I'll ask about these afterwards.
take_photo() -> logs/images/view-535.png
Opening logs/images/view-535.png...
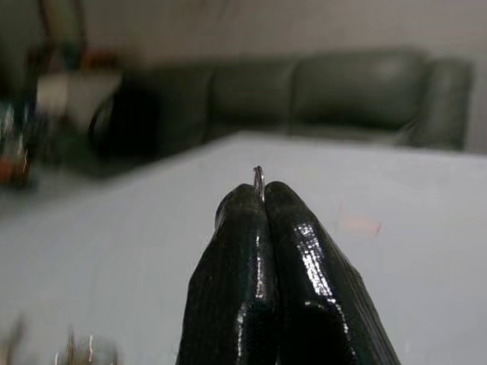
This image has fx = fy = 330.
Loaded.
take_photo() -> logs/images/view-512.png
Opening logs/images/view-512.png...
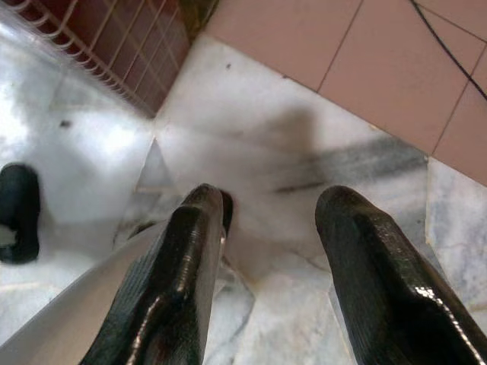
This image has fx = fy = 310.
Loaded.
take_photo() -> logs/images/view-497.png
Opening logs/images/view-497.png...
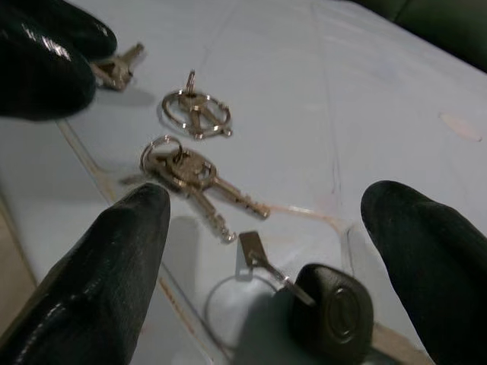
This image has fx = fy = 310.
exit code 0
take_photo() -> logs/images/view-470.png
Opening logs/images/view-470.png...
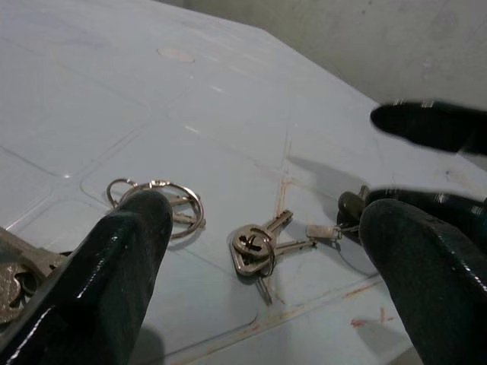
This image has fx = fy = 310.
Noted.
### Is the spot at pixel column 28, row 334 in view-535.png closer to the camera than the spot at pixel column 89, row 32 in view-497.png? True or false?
false

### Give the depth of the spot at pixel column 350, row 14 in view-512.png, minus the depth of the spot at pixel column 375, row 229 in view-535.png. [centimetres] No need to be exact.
30 centimetres

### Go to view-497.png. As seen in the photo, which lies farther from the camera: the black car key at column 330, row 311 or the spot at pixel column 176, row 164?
the spot at pixel column 176, row 164

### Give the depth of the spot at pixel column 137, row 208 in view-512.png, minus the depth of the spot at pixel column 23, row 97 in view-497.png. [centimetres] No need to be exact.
56 centimetres

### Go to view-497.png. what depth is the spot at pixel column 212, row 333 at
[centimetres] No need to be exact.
about 10 centimetres

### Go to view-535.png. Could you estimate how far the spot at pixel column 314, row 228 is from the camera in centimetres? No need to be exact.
about 7 centimetres

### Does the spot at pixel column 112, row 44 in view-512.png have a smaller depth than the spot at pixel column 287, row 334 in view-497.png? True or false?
false

